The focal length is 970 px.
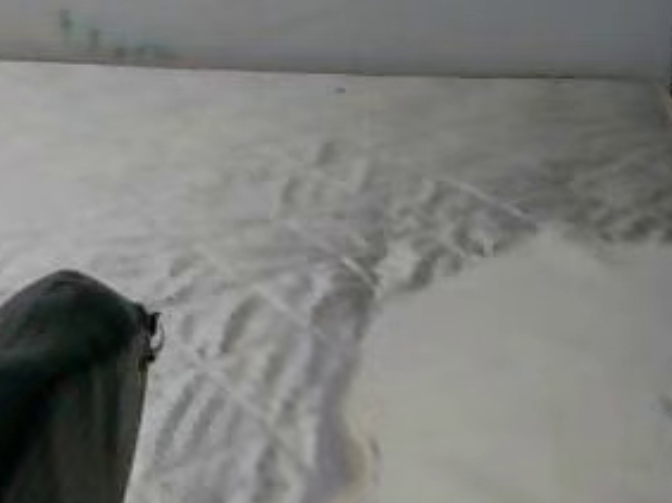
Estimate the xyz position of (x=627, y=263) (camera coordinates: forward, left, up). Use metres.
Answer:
(0.501, -0.153, -0.007)

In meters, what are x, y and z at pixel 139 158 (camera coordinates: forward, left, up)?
(1.052, 0.209, 0.098)

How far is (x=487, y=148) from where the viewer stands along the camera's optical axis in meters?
1.046

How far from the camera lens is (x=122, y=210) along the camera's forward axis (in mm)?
933

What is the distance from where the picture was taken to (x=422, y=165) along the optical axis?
101.2 cm

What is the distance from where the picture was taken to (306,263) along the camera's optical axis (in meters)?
0.827

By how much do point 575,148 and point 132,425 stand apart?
3.226 feet

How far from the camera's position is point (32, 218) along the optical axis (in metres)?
0.919

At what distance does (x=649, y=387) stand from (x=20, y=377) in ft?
1.132

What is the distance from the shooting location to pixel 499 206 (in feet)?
3.006

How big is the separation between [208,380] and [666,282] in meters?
0.335

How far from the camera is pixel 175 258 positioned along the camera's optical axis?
0.840 m

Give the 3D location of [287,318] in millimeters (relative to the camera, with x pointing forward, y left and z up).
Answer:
(752, 37, -52)

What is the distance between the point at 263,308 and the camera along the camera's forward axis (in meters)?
0.764

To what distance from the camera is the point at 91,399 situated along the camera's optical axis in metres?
0.084

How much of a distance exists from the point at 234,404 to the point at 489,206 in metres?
0.369

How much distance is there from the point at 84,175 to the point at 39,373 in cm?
97.0
